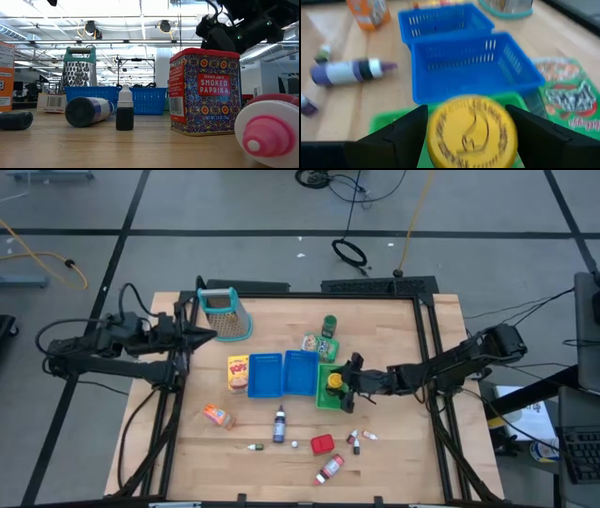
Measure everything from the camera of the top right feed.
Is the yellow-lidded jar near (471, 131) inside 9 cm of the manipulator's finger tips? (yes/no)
yes
